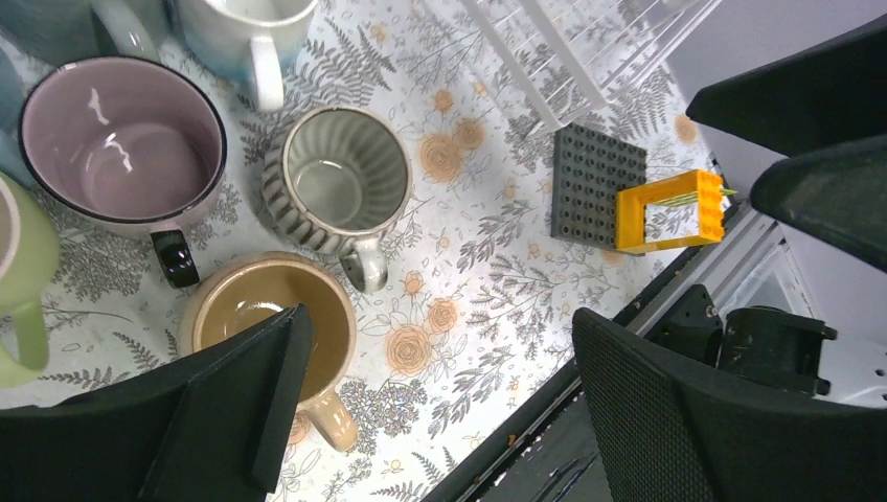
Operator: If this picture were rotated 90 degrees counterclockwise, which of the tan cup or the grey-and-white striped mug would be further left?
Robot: The grey-and-white striped mug.
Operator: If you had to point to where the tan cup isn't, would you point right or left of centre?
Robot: Right.
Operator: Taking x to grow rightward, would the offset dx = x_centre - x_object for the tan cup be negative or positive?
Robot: Positive.
